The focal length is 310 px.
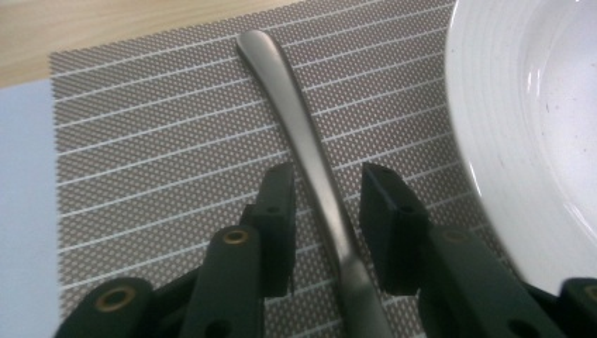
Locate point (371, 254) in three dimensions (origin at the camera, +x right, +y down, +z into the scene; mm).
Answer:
(20, 24, 85)

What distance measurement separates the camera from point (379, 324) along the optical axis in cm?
8.1

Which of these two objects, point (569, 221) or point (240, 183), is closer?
point (569, 221)

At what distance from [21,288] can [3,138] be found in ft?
0.196

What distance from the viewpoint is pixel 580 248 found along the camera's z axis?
8.2cm

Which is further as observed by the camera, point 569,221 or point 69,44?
point 69,44

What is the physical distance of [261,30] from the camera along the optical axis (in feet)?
0.459

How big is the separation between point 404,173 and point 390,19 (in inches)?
3.04

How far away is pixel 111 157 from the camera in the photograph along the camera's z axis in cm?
11.8

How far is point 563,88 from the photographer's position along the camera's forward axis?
0.124m

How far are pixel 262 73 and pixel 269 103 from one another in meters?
0.014

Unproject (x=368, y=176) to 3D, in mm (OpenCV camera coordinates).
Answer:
(20, 2, 88)

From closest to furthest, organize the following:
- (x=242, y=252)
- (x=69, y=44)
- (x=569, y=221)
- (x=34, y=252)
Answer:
(x=242, y=252), (x=569, y=221), (x=34, y=252), (x=69, y=44)

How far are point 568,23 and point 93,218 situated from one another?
0.197 metres

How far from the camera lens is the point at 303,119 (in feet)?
0.401

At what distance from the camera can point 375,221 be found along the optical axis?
0.082 metres

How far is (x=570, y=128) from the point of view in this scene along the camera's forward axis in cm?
11.9

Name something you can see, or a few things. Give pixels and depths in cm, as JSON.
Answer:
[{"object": "slim brushed-metal utensil handle", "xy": [310, 151], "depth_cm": 11.7}]
